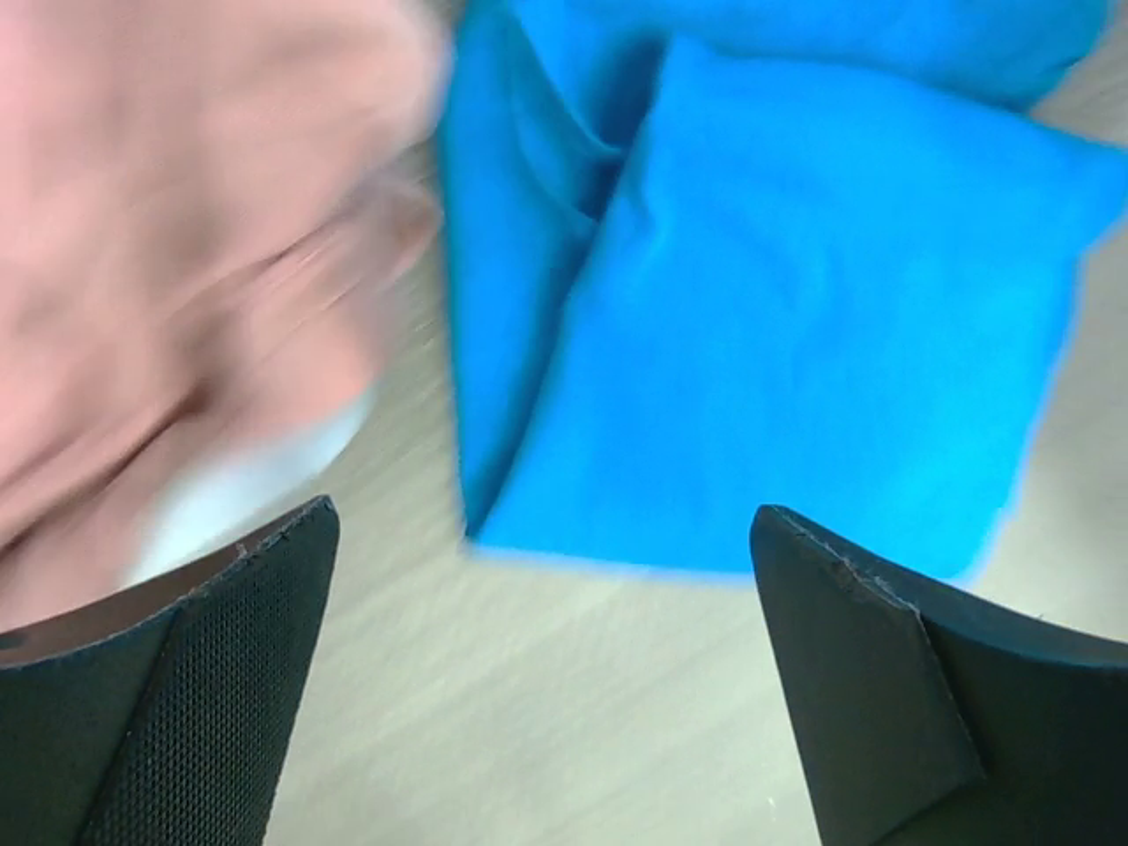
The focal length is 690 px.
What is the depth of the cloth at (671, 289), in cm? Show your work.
Real span ~ 21.9 cm
Edge pixels: (452, 289), (1076, 289)
Span in pixels = 1076 - 452 = 624 px
Depth = focal length * real span / span in pixels = 690 * 21.9 / 624 = 24.2 cm
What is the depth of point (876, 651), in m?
0.09
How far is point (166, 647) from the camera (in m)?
0.08
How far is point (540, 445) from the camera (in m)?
0.25
